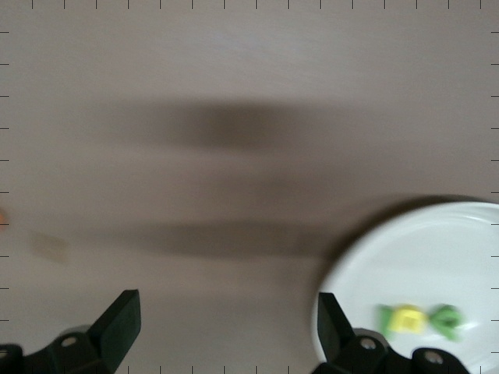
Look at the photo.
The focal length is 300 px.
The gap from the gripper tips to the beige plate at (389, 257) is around 14 centimetres.
